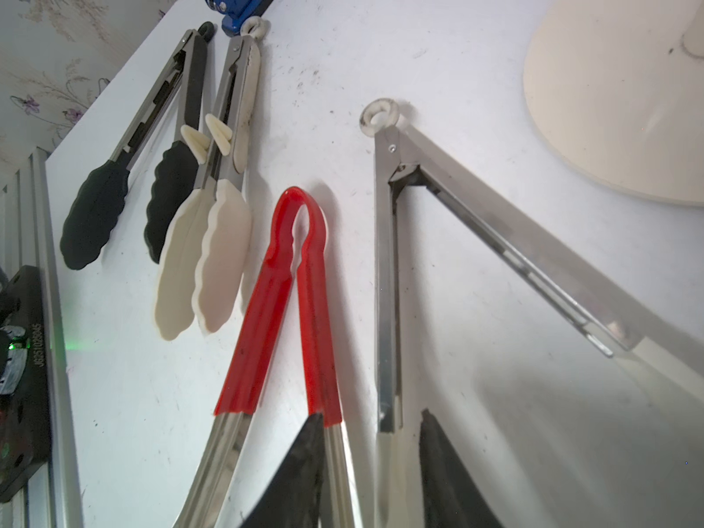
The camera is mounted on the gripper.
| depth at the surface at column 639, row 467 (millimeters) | 96 |
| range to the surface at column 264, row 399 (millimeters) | 168 |
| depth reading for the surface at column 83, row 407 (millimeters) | 236 |
